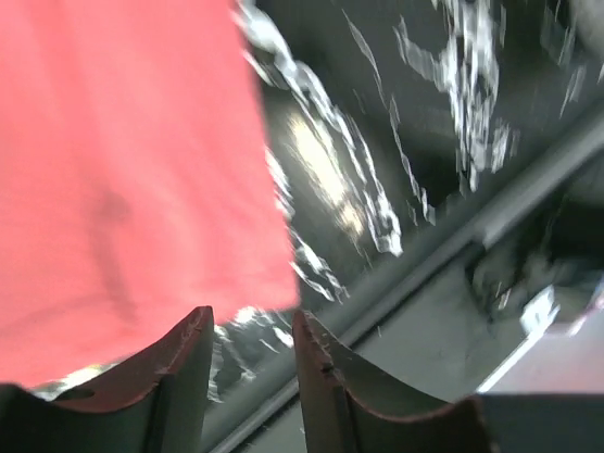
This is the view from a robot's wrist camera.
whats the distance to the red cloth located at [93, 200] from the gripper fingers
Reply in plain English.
The gap between the jaw tips and the red cloth located at [93, 200] is about 11.6 centimeters.
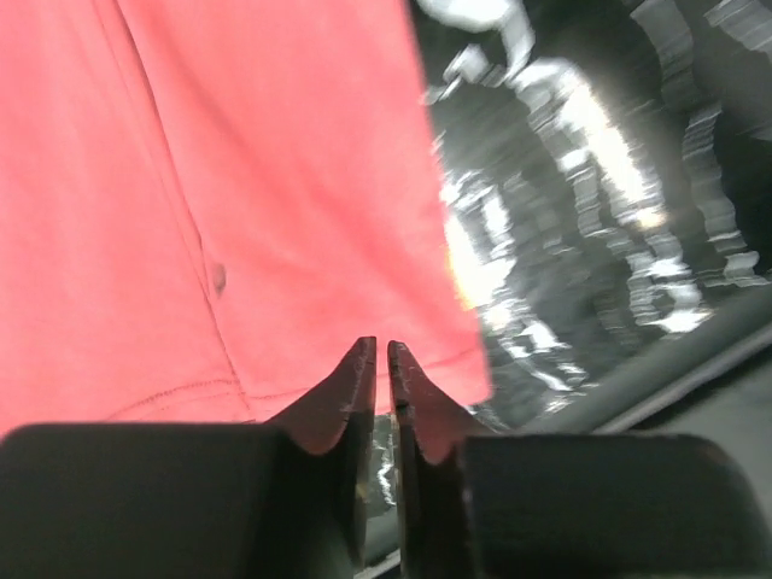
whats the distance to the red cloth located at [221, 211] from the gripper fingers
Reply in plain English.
The gap between the jaw tips and the red cloth located at [221, 211] is about 8.6 centimeters.
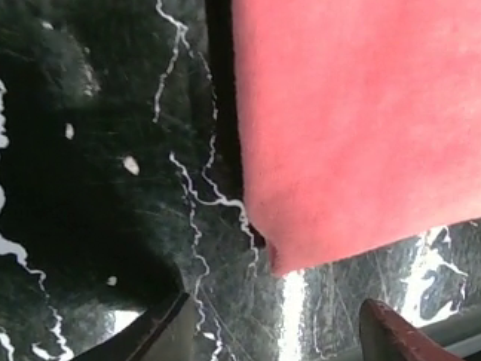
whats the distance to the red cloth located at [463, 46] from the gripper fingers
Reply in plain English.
The gap between the jaw tips and the red cloth located at [463, 46] is about 7.8 centimeters.
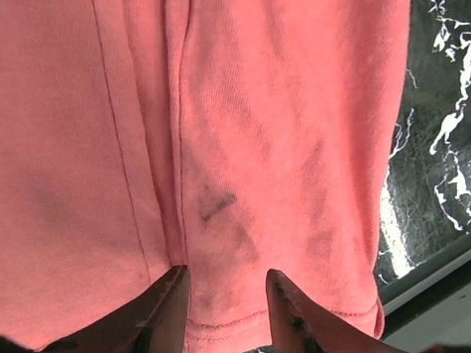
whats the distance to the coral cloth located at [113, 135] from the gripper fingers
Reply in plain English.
The gap between the jaw tips and the coral cloth located at [113, 135] is about 6.6 centimeters.
